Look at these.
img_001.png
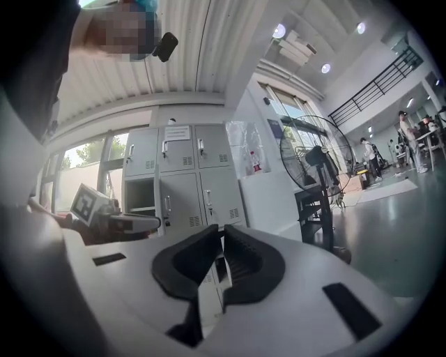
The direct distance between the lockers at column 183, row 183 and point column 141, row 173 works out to 34 cm.
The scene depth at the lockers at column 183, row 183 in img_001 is 73 cm.
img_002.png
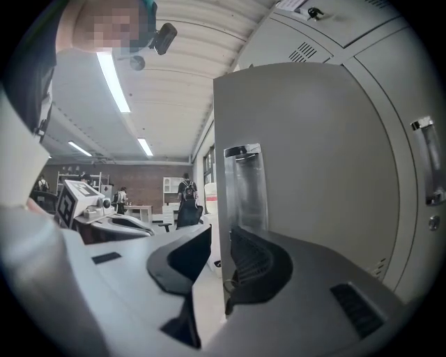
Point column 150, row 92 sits 135 cm from the camera.
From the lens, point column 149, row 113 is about 183 cm away.
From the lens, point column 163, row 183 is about 384 cm away.
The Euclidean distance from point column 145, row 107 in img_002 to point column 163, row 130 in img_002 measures 90 cm.
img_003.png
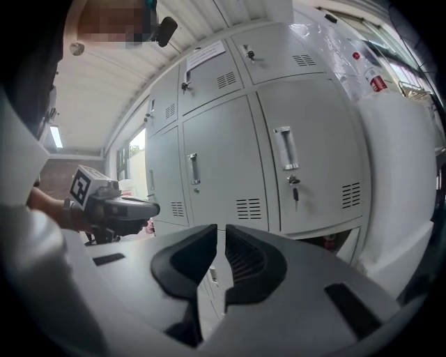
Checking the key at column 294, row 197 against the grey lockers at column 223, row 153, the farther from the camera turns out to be the grey lockers.
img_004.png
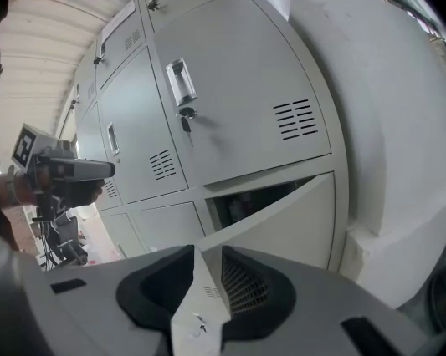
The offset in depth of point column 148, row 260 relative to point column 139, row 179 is -25 cm.
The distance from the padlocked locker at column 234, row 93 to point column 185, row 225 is 31 cm.
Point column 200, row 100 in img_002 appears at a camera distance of 176 cm.
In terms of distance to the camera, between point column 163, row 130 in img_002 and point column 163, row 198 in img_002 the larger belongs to point column 163, row 198 in img_002.
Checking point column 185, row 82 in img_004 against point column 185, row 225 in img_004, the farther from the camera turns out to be point column 185, row 225 in img_004.
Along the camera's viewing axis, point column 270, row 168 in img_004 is 22 cm out.
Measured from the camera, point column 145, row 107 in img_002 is 163 cm away.
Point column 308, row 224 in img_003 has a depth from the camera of 21 cm.
